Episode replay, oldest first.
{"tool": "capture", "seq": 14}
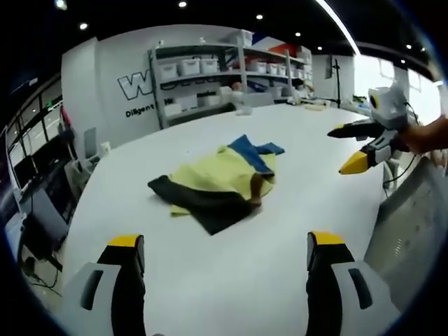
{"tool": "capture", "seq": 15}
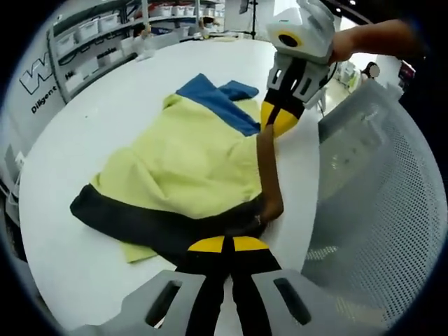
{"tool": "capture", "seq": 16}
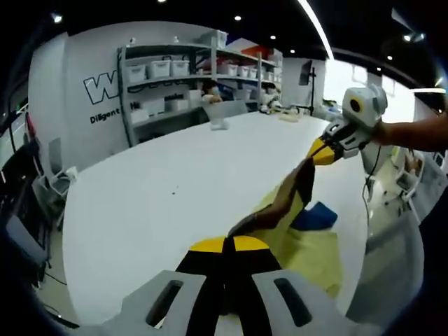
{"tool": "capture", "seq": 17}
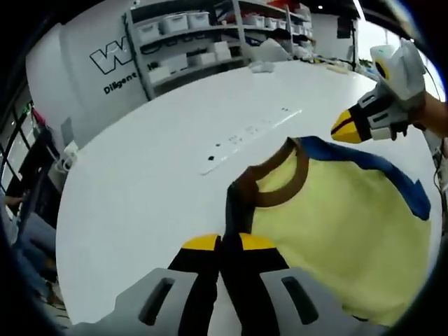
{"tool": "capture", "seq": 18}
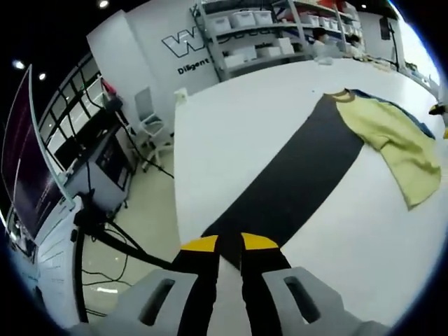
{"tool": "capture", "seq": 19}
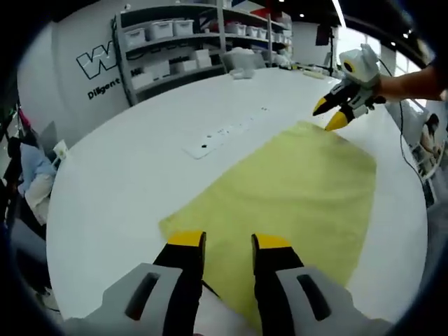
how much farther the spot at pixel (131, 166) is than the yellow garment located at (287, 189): 7.0 centimetres
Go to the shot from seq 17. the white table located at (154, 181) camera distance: 23.1 centimetres
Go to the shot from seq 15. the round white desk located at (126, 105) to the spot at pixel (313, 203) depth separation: 12.5 centimetres
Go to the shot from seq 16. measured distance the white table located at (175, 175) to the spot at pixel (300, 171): 46.4 centimetres
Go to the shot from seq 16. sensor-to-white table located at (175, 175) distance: 54.6 centimetres
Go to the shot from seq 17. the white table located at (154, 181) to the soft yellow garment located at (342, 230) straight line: 28.5 centimetres
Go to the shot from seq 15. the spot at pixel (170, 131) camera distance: 20.9 centimetres
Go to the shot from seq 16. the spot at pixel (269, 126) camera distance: 110.6 centimetres
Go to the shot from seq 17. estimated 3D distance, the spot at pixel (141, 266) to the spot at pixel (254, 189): 17.5 centimetres
